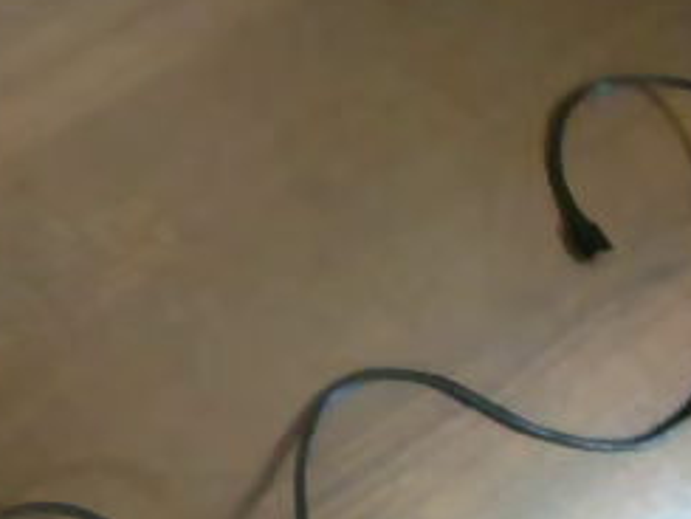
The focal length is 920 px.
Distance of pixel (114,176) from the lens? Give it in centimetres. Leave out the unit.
51.1

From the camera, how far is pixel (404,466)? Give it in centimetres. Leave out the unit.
48.7

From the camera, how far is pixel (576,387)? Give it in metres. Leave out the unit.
0.527

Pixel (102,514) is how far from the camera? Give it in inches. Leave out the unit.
17.3

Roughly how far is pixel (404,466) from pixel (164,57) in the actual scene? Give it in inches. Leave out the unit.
10.9

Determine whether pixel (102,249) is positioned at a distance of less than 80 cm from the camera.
Yes

